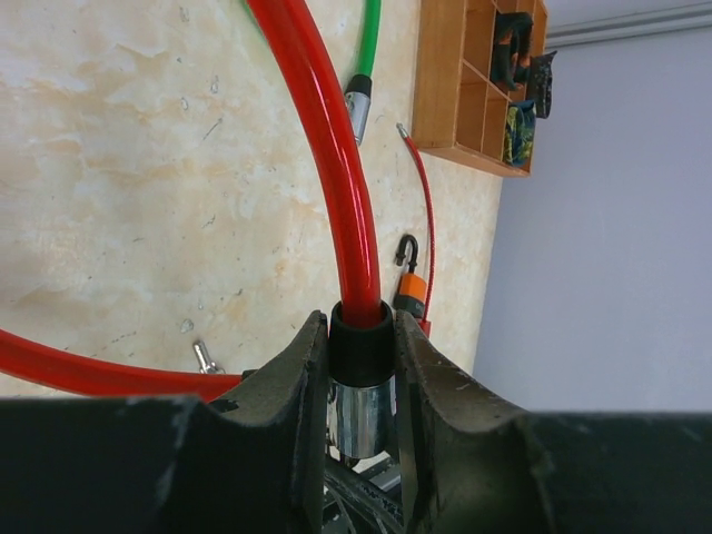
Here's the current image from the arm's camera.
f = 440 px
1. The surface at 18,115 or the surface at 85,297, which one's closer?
The surface at 18,115
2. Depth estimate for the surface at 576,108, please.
75.4cm
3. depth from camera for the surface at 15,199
18.4cm
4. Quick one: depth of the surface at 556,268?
74.8cm
